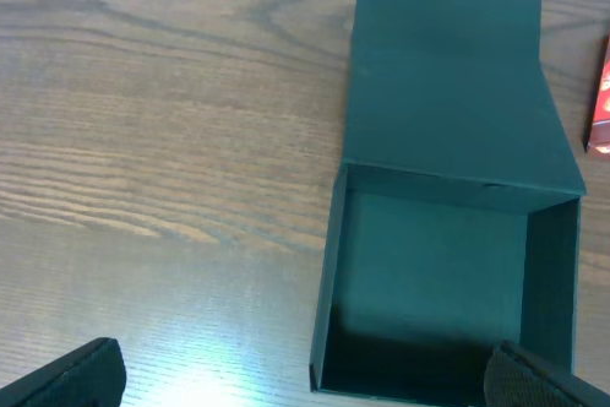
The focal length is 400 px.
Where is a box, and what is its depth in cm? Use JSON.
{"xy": [450, 276], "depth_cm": 39.0}
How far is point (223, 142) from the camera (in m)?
0.41
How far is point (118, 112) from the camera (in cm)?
41.5
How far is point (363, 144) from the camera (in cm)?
33.3
